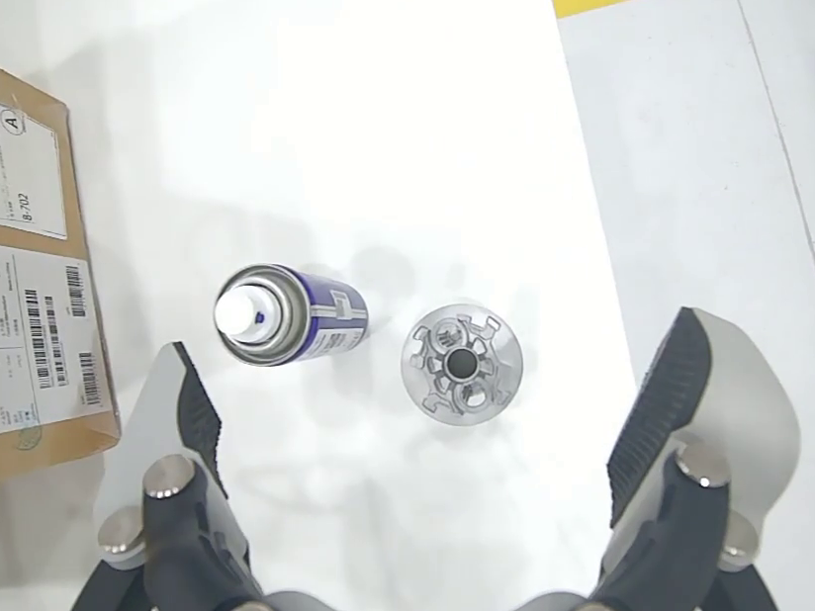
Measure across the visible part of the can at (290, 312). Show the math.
Real size: about 3.9 cm
Edges: (290, 268), (290, 361)
Size in pixels = 361 - 268 = 93 px
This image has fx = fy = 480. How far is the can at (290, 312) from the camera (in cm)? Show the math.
Depth = focal length * real size / size in pixels = 480 * 3.9 / 93 = 20.1 cm
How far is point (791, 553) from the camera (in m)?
0.802
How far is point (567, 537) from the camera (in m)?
0.281
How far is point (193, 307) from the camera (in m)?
0.308
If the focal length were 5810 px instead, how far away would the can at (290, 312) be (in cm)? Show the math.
Depth = focal length * real size / size in pixels = 5810 * 3.9 / 93 = 243.6 cm
